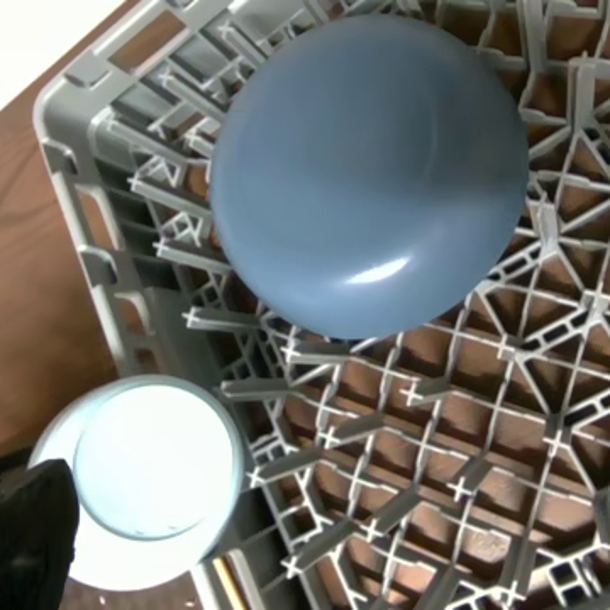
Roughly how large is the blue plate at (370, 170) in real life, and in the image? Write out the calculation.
Real size ≈ 18.4 cm
Edge pixels: (252, 291), (485, 59)
Apparent size = √((485 − 252)² + (291 − 59)²) = 329 px
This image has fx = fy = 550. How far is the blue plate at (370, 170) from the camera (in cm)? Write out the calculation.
Distance = focal length × real size / apparent size = 550 × 18.4 / 329 = 30.8 cm
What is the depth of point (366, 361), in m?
0.382
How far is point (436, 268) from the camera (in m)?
0.289
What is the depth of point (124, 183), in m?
0.454
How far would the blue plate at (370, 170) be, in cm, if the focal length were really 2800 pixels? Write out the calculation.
Distance = focal length × real size / apparent size = 2800 × 18.4 / 329 = 156.6 cm
